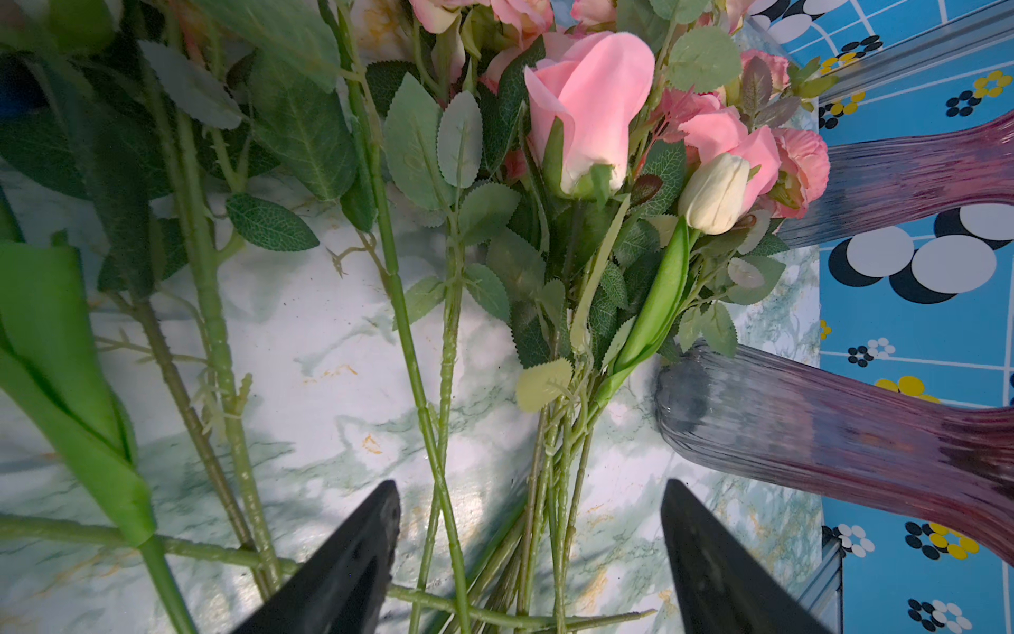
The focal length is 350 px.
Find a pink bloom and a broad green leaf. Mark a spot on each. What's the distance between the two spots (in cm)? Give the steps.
Pink bloom: at (589, 89), depth ≈ 15.0 cm
Broad green leaf: at (265, 223), depth ≈ 14.4 cm
Offset across the image ≈ 14.3 cm
Depth offset = 15.0 - 14.4 = 0.6 cm
Total distance = √(offset across the image² + depth offset²) = √(14.3² + 0.6²) = 14.3 cm
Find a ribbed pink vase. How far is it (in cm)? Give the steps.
Location: (895, 181)
Edges: (889, 139), (906, 221)
Size in pixels = √((906 - 889)² + (221 - 139)²) = 84 px
Real size ≈ 7.5 cm
Distance from the camera = focal length × real size / size in pixels = 350 × 7.5 / 84 = 31.2 cm
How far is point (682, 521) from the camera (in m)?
0.083
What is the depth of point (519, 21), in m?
0.169
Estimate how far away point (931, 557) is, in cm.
52.2
